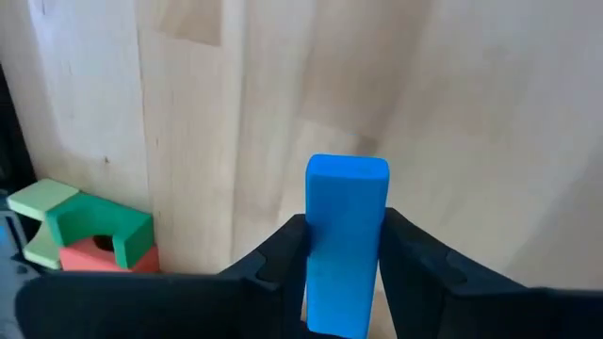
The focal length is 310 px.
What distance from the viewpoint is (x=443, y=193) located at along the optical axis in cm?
17.0

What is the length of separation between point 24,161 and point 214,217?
0.154 meters

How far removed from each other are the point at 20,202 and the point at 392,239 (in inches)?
10.02

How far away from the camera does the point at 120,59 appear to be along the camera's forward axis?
175 mm

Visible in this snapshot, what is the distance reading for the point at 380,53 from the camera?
143mm

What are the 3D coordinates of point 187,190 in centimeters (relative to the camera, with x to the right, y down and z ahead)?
(-8.2, 1.3, 21.2)

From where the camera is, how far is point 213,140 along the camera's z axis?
0.187 m

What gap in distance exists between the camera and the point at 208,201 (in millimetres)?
213

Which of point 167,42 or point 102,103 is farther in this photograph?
point 102,103

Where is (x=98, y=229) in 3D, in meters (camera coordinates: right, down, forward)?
(-0.159, 0.044, 0.234)

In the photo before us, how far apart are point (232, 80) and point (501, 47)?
12.9 cm

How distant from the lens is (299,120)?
168 millimetres

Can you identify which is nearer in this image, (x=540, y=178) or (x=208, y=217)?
(x=540, y=178)

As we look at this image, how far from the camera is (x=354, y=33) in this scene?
5.55 inches

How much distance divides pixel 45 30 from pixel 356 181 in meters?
0.207

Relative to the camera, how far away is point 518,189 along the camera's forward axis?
15.9 centimetres

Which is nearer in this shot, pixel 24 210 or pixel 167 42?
pixel 167 42
